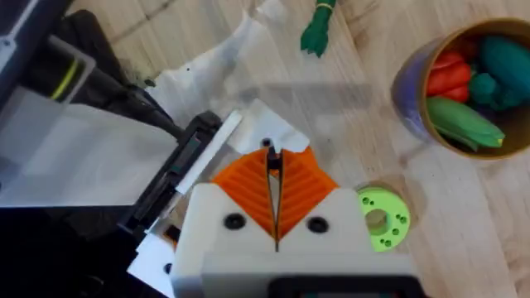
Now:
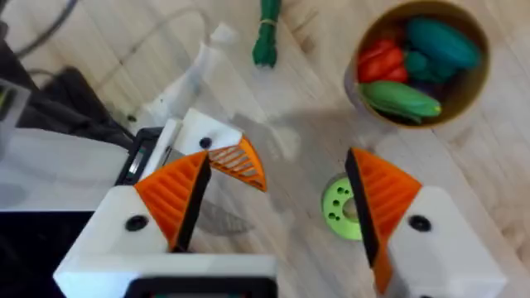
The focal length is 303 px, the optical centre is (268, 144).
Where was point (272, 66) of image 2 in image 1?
[319, 55]
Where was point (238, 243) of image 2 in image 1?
hidden
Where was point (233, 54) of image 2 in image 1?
[278, 33]
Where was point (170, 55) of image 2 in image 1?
[206, 20]
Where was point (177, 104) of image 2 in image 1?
[205, 78]
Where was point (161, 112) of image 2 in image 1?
[186, 83]
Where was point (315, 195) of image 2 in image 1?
hidden
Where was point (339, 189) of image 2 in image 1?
[364, 199]
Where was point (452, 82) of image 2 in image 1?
[510, 111]
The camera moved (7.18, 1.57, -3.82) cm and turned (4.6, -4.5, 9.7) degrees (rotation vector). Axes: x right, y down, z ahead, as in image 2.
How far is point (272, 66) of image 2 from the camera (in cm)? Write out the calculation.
In image 1: (319, 55)
Lens distortion: small
Without the rotation = (319, 55) rotated by (-4.6, 4.5, -9.7) degrees = (329, 70)
Shift in x = 329 - 272 = 57 px
Pixels from centre = 329 - 268 = 61 px
Depth = (focal length * move right - pixels from centre * move ahead) / shift = (303 * 7.18 - 61 * (-3.82)) / 57 = (2175.54 - (-233.02)) / 57 = 2408.56 / 57 = 42.3 cm
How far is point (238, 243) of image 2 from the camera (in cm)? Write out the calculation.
In image 1: hidden, so can't triangulate
Depth by eye ~ 46.3 cm
